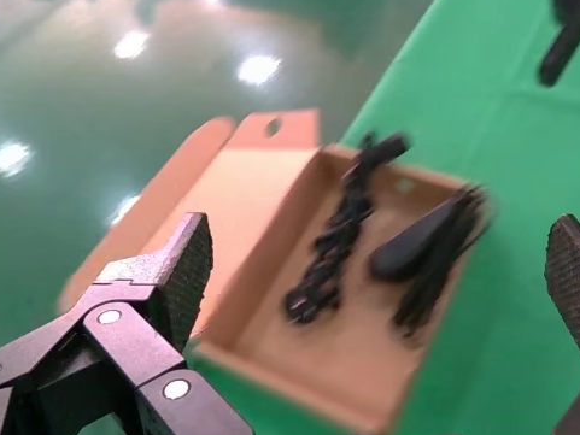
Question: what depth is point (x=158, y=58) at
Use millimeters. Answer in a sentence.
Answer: Relative to the camera, point (x=158, y=58) sits at a depth of 820 mm.

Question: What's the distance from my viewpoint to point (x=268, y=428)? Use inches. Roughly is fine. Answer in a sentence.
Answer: The z-distance from the camera to point (x=268, y=428) is 18 in.

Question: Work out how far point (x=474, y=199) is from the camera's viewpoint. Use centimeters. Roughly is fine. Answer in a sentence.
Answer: In this image, the depth of point (x=474, y=199) is roughly 44 cm.

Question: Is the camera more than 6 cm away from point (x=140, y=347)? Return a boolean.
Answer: True

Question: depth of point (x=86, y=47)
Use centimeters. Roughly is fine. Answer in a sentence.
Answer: Point (x=86, y=47) appears at a camera distance of 89 cm.

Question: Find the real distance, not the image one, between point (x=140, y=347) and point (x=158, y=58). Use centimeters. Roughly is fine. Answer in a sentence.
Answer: distance from point (x=140, y=347) to point (x=158, y=58) is roughly 79 cm

